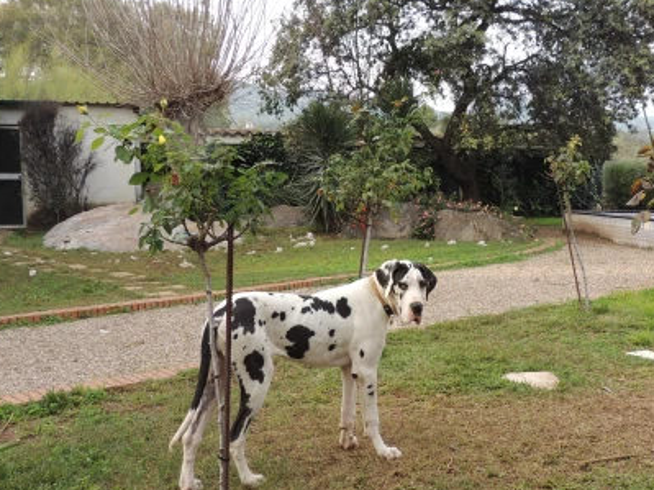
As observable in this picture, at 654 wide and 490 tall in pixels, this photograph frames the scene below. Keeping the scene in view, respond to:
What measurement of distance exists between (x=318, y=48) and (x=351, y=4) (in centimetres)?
167

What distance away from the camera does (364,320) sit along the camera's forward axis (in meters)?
4.39

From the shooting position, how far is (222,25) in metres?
19.3

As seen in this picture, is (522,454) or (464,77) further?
(464,77)

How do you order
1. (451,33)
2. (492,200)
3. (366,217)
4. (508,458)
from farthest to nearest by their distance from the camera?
1. (492,200)
2. (451,33)
3. (366,217)
4. (508,458)

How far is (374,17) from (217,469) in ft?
48.8

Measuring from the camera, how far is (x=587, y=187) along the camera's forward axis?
76.3ft

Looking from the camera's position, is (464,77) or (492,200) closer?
(464,77)

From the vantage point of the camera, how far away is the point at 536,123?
1896 centimetres

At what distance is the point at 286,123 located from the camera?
2095 cm

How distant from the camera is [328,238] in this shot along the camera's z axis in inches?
666

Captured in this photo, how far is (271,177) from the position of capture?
315 centimetres

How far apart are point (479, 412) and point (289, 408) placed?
1294 millimetres

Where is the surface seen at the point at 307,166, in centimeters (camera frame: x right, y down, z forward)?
(-42, -177, 1841)

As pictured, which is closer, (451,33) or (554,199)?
(451,33)

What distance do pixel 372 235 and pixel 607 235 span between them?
537cm

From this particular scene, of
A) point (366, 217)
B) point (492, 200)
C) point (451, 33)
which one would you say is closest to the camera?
point (366, 217)

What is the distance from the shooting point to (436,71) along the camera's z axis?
1796 cm

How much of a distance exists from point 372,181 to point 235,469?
320 centimetres

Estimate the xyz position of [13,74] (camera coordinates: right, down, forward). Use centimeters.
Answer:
(-1201, -654, 3268)

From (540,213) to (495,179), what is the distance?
2291mm

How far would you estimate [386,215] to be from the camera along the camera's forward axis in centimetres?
1716

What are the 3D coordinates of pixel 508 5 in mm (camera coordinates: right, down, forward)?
(4104, -5370, 18078)
